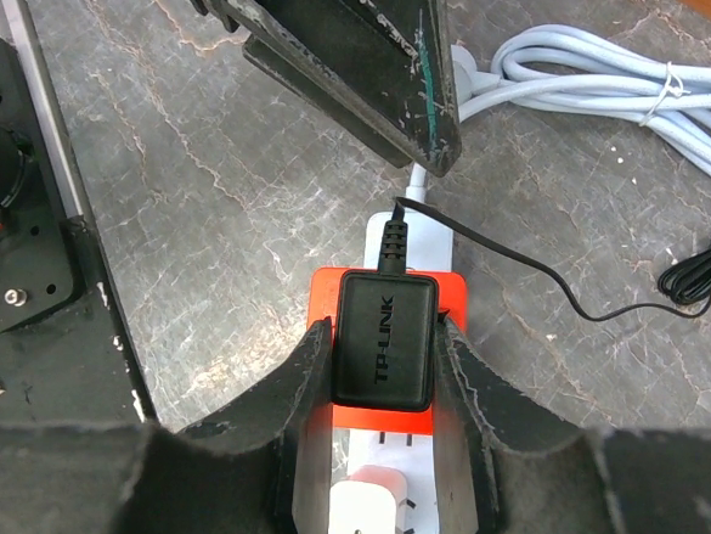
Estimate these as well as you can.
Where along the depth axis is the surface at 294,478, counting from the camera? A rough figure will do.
0.07 m.
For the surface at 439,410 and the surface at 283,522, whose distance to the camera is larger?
The surface at 439,410.
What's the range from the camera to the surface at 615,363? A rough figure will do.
0.25 m.
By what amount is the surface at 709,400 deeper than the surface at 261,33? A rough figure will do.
0.10 m.
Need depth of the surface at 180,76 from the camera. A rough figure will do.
0.35 m.
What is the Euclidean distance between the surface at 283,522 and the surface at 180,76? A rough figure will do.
0.34 m.
